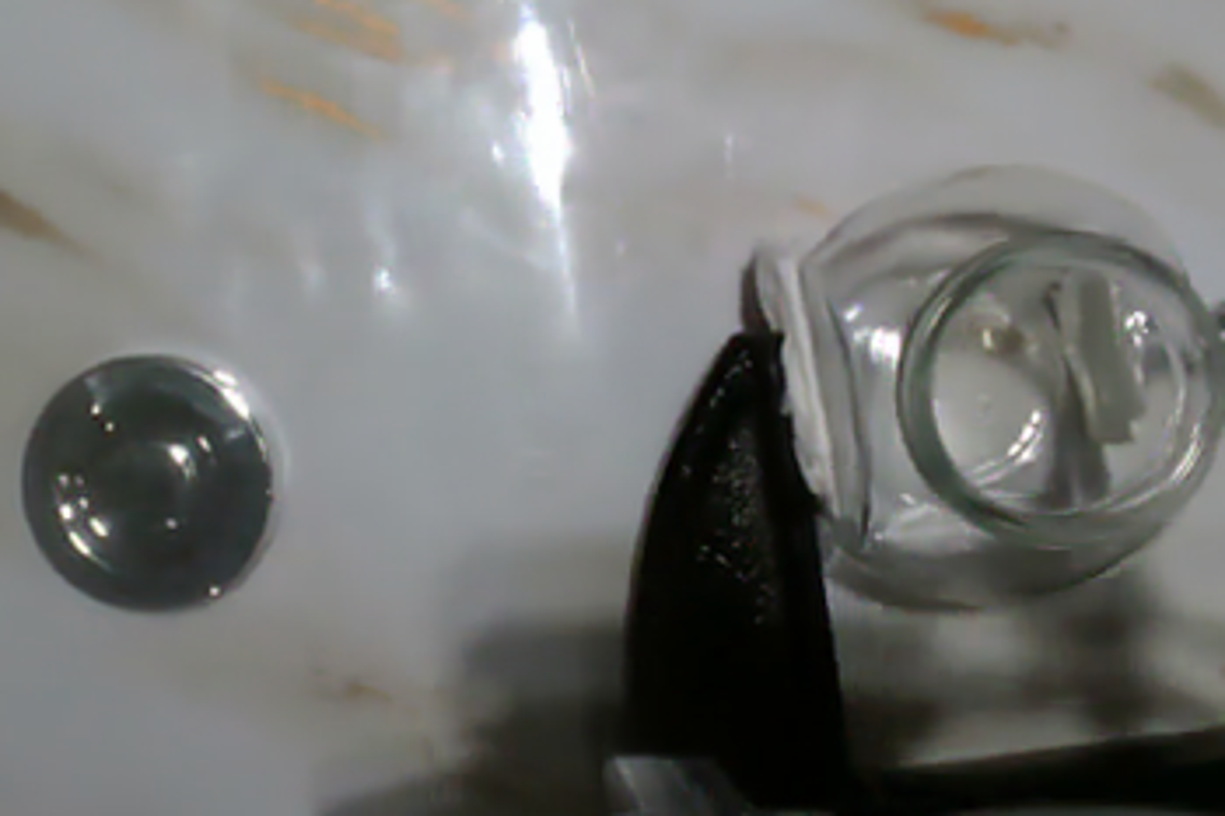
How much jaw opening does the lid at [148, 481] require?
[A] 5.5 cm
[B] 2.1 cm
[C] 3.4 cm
[A]
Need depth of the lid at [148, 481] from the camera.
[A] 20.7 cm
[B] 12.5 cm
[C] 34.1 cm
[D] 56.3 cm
[C]
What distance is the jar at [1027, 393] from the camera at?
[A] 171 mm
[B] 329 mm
[B]
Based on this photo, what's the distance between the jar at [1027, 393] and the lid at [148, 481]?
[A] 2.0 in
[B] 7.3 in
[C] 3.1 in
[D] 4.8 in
[B]
